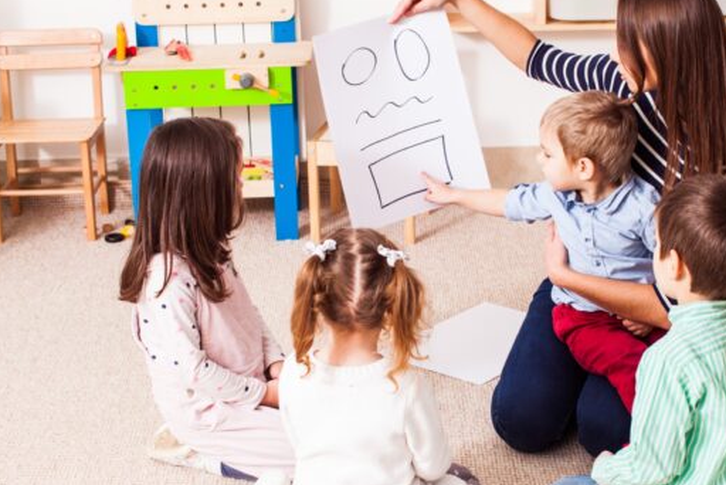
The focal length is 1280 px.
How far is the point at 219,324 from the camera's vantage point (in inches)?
90.5

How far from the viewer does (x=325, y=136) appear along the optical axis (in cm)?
352

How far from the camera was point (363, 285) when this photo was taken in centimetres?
193

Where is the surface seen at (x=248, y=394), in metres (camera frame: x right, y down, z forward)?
(-0.21, 0.28, 2.33)

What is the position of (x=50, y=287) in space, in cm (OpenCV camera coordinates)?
(-80, 11, 333)

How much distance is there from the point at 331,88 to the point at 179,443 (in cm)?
77

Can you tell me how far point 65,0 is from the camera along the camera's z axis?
12.7ft

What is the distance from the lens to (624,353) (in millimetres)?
2306

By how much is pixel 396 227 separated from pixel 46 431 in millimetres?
1362

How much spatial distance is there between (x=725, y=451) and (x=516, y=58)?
107 centimetres

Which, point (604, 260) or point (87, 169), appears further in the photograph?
point (87, 169)

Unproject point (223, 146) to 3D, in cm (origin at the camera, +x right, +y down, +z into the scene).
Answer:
(-24, -16, 219)

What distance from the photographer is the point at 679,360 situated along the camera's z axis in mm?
1841

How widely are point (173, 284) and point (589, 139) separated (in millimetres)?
759

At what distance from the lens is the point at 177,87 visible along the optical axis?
348cm

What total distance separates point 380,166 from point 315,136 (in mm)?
939

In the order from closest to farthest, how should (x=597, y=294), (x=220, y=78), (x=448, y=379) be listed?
(x=597, y=294)
(x=448, y=379)
(x=220, y=78)

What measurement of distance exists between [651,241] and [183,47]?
176 cm

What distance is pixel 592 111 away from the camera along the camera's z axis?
218 cm

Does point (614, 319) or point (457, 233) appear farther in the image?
point (457, 233)

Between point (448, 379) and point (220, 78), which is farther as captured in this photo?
point (220, 78)

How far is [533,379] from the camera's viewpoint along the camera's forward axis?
2388 millimetres

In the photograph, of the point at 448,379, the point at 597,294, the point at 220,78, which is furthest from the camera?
the point at 220,78
